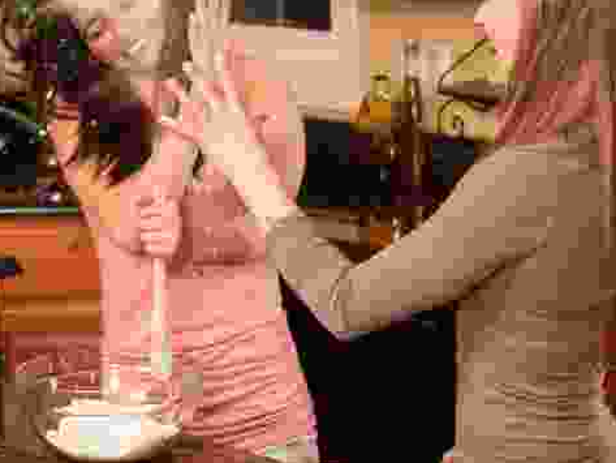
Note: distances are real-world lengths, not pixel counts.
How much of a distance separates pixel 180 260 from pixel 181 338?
116 mm

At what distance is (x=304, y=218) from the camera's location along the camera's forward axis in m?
2.55

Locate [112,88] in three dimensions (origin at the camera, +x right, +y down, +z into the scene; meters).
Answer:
(-0.29, -0.21, 3.11)

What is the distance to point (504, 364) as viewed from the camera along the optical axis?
2.51 metres

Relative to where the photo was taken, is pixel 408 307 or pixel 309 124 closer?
pixel 408 307

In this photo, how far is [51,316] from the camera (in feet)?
16.7

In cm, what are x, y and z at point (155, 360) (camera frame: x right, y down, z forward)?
(-20, 17, 278)

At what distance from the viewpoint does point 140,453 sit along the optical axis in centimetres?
259

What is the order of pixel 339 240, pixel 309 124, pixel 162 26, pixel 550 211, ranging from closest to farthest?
pixel 550 211
pixel 162 26
pixel 339 240
pixel 309 124

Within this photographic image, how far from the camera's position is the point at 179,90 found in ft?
9.22

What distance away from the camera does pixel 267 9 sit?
5.71m

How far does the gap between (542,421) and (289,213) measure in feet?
1.31

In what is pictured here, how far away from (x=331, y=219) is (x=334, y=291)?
7.48ft

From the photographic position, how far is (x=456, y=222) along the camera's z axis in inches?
95.2

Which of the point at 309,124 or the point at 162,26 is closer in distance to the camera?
the point at 162,26

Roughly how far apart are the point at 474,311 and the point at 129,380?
45 centimetres

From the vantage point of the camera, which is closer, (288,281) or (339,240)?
(288,281)

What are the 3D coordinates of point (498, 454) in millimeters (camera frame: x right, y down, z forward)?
(233, 273, 2555)

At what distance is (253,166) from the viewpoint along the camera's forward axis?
2546mm

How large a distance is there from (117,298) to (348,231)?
1.52 meters

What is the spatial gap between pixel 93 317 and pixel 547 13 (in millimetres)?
2795

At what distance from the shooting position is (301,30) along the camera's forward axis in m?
5.56

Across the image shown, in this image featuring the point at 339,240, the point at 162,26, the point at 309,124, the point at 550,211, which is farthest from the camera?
the point at 309,124
